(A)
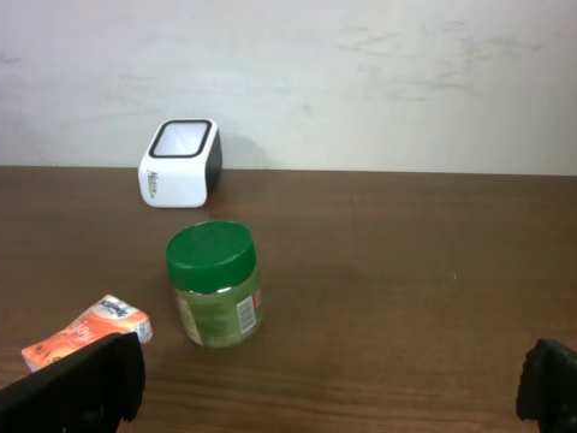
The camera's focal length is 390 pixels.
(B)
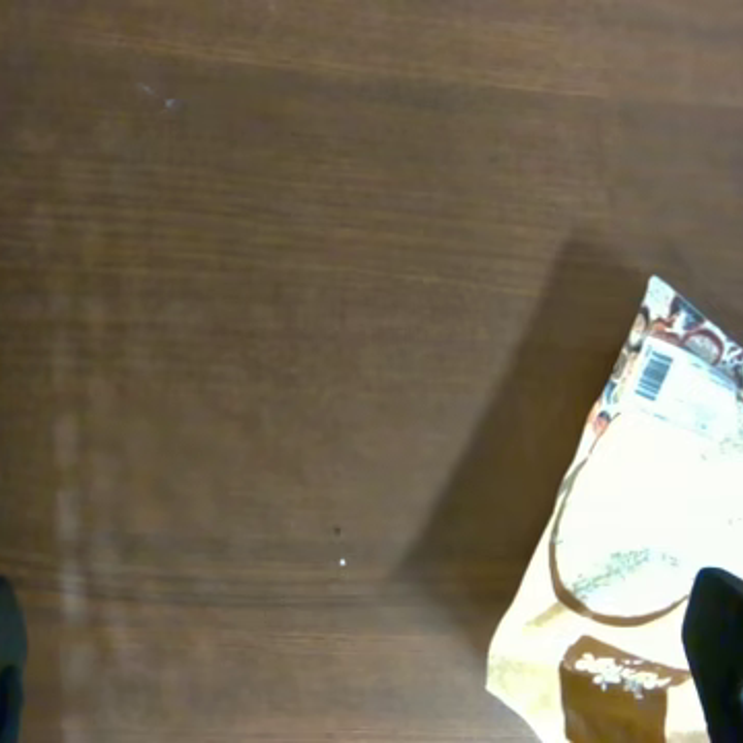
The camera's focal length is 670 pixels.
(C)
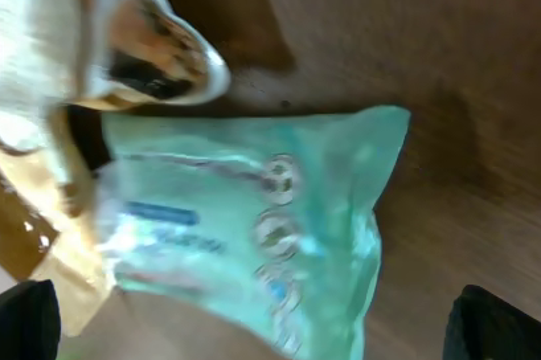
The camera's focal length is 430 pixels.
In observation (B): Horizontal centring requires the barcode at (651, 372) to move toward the left.
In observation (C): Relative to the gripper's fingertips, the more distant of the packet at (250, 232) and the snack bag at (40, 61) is the snack bag.
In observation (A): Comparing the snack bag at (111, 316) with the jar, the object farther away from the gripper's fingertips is the snack bag.
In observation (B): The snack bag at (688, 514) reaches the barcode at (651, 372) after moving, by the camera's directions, 0.7 in left, 2.7 in up and 0.0 in back.
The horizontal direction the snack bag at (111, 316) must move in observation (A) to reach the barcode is right.
